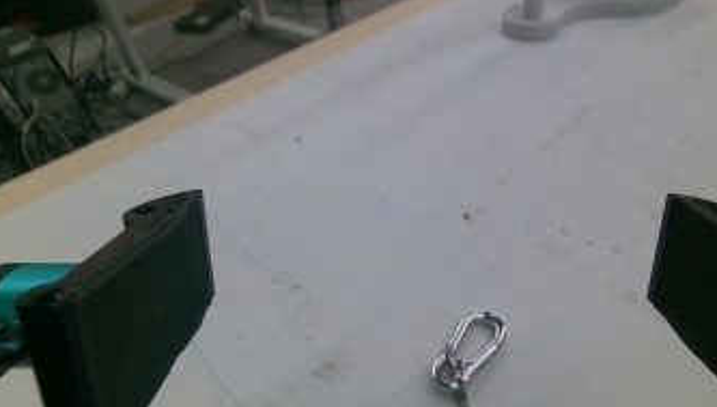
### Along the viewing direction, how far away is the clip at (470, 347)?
233 mm

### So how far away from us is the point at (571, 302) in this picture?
243 mm

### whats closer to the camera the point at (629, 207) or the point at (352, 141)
The point at (629, 207)

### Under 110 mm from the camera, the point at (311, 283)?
No

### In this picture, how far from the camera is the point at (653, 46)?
421 mm

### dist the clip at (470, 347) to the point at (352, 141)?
188 mm

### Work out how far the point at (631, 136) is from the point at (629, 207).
77 mm

